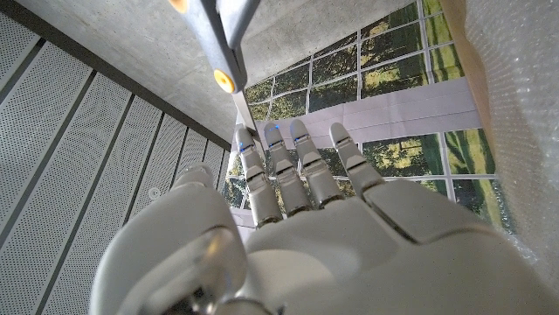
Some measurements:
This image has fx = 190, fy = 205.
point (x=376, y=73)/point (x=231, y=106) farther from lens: point (x=231, y=106)
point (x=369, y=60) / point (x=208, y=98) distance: 102.7 centimetres
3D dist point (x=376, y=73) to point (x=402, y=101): 14.7 centimetres
